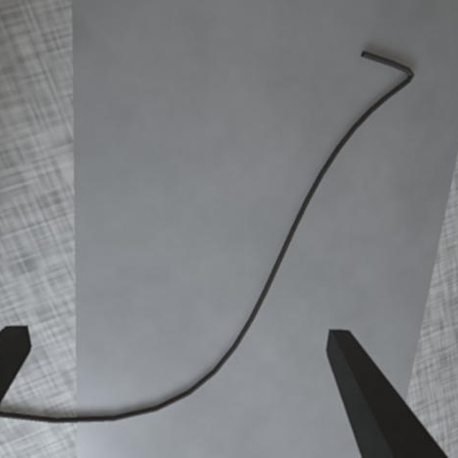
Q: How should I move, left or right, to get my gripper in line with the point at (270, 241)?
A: right
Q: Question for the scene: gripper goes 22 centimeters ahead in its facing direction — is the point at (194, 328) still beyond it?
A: Nope
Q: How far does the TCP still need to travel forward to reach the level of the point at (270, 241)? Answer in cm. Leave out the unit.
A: 18.2
